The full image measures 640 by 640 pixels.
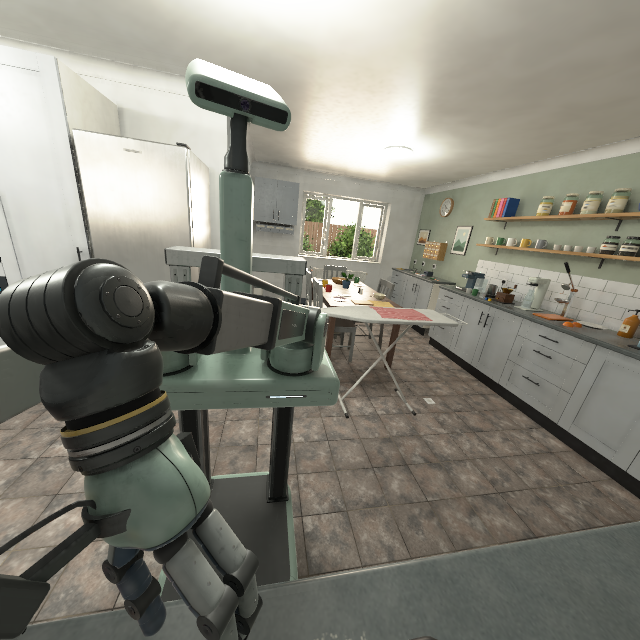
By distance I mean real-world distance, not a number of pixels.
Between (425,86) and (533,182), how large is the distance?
2116mm

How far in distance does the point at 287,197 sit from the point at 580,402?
435.6 centimetres

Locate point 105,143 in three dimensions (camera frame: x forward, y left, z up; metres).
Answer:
(1.500, 1.251, 1.030)

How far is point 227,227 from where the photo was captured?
66.3 cm

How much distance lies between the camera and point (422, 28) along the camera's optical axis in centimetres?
124.3

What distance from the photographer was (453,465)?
71.05 inches

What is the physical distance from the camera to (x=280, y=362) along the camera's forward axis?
2.303 feet

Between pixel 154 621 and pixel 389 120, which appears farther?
pixel 389 120

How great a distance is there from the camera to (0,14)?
1.479 meters

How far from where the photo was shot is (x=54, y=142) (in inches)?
59.02

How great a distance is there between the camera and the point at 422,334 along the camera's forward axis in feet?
14.000

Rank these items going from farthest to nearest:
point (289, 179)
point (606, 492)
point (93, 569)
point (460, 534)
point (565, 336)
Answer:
point (289, 179) → point (565, 336) → point (606, 492) → point (460, 534) → point (93, 569)

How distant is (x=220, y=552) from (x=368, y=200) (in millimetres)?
5403

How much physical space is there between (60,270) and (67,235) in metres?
2.190

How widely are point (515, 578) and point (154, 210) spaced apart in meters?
2.183

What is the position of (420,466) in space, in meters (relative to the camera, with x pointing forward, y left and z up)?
(1.766, -0.690, -1.006)

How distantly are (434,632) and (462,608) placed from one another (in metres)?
0.063

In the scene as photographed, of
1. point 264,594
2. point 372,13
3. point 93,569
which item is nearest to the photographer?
point 264,594

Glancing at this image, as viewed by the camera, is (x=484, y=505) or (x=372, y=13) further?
(x=484, y=505)

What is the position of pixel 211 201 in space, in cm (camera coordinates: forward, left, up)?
(228.5, 96.4, 105.3)

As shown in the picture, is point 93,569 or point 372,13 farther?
point 372,13

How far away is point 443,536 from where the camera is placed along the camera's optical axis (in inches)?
53.42

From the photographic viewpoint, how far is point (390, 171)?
12.849 feet
